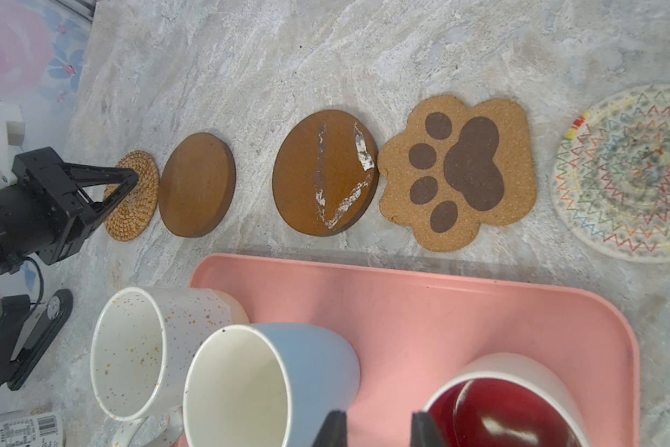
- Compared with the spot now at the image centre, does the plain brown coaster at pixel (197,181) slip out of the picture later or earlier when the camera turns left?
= later
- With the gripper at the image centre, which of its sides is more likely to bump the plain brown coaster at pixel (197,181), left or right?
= left
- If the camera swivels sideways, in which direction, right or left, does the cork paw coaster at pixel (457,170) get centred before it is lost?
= right
